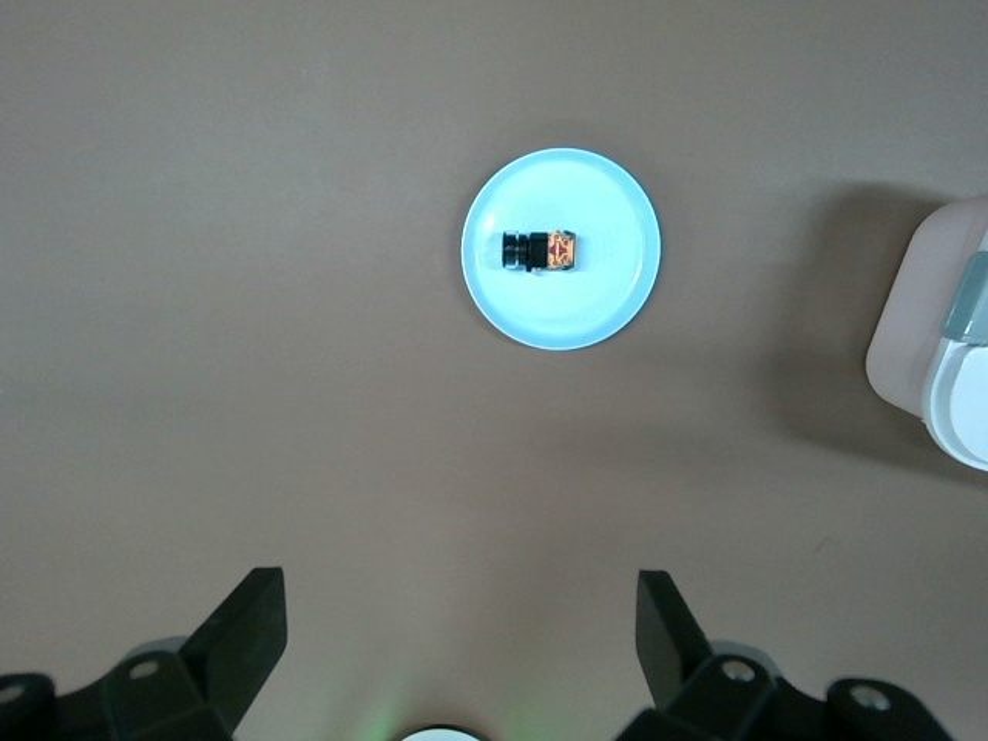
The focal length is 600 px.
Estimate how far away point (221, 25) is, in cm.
55.0
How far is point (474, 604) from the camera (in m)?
0.656
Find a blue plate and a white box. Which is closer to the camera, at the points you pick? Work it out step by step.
Blue plate: at (605, 295), depth: about 57.8 cm
White box: at (945, 331), depth: about 43.4 cm
Comparison: 43.4 < 57.8
Answer: white box
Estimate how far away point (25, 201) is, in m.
0.589
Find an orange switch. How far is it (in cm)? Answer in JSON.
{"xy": [541, 249], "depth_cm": 55.3}
